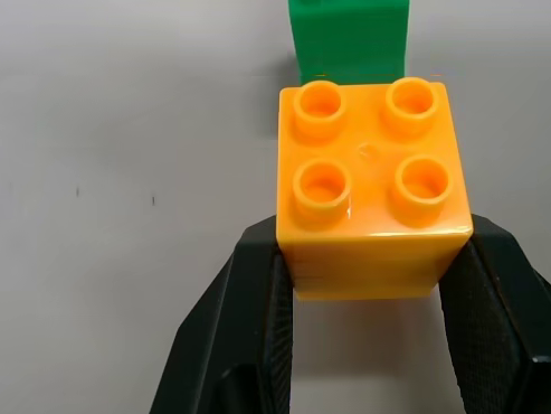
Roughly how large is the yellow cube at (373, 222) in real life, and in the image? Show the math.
Physical size ≈ 4.4 cm
Edge pixels: (370, 85), (376, 297)
Apparent size = √((376 - 370)² + (297 - 85)²) = 212 px
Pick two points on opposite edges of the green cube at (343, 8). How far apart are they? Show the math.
Physical size ≈ 3.1 cm
Edge pixels: (289, 13), (408, 4)
Apparent size = √((408 - 289)² + (13 - 4)²) = 119 px
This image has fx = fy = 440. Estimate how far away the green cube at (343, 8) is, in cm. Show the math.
Depth = focal length · physical size / apparent size = 440 · 3.1 / 119 = 11.5 cm
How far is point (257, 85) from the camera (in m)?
0.15
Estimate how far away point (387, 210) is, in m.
0.08
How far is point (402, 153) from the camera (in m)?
0.08
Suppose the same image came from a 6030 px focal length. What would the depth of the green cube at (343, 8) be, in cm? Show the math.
Depth = focal length · physical size / apparent size = 6030 · 3.1 / 119 = 157.1 cm
